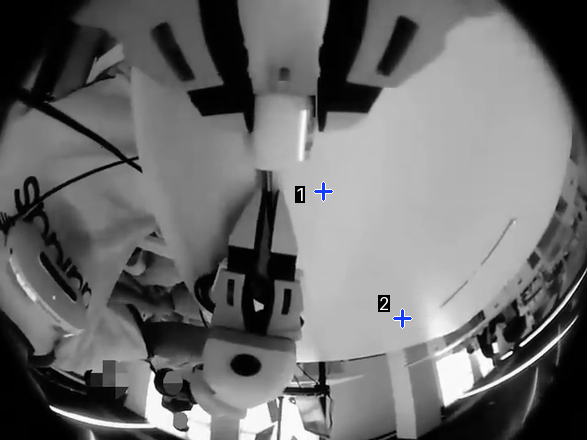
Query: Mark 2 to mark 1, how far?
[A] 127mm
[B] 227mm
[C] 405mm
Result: C
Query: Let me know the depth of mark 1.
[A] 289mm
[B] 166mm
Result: B
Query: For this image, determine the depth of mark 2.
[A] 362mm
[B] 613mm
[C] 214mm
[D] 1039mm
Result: A
